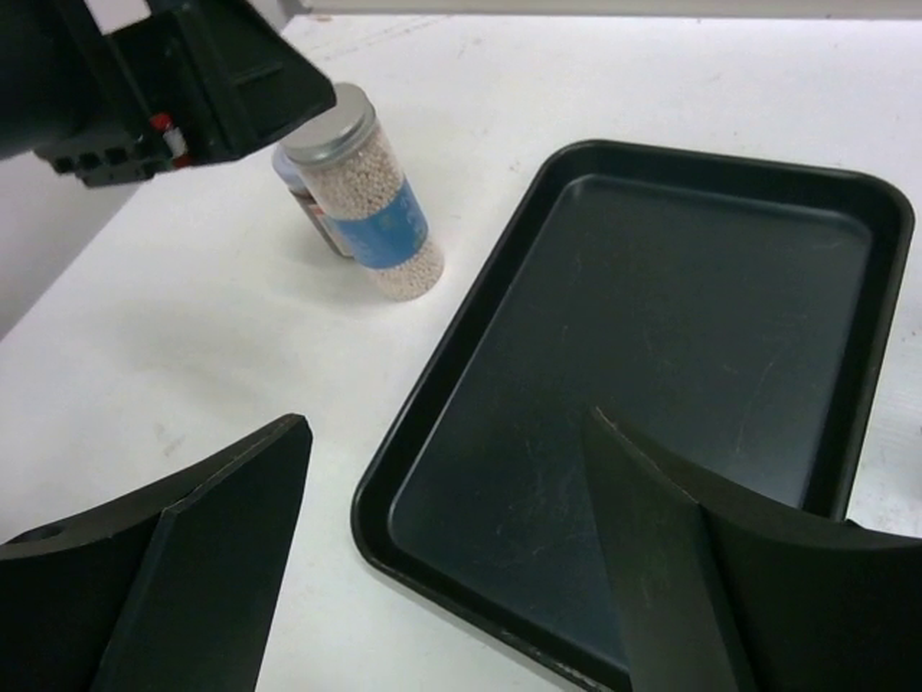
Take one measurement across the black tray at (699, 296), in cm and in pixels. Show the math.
Physical size ≈ 24.4 cm
Opposite edges: (474, 286), (845, 499)
Apparent size = √((845 - 474)² + (499 - 286)²) = 428 px
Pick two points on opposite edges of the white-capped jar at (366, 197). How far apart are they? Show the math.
Physical size ≈ 5.2 cm
Opposite edges: (333, 219), (402, 174)
Apparent size = √((402 - 333)² + (219 - 174)²) = 82 px
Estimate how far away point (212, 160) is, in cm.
21.0
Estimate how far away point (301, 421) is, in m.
0.144
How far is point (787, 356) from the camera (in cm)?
33.1
